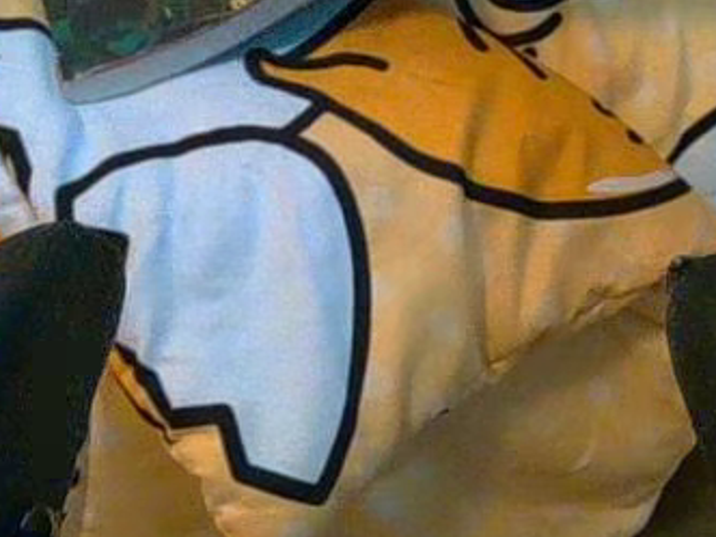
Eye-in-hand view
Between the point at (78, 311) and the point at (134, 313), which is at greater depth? That would be the point at (134, 313).
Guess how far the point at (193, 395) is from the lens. The point at (193, 395) sits about 10.3 inches away.
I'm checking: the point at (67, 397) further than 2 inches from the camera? Yes.
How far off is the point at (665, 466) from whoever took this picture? The point at (665, 466) sits about 14.3 inches away.
